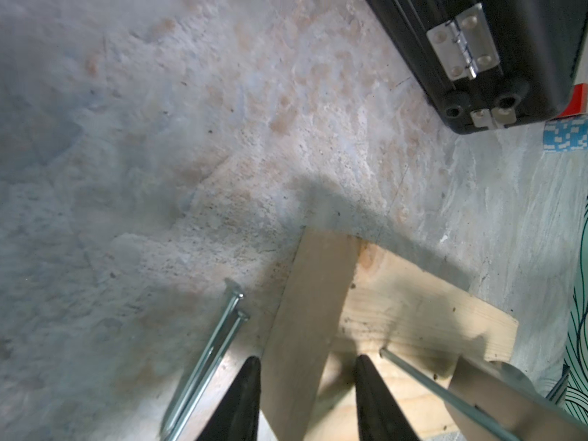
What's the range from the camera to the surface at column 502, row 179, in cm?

23.6 centimeters

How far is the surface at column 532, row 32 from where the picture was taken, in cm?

11.2 centimeters

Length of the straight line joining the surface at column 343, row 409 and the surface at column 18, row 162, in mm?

124 millimeters

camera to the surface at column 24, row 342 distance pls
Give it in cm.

7.5 centimeters

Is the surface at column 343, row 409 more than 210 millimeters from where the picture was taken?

no

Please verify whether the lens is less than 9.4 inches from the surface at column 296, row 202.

yes

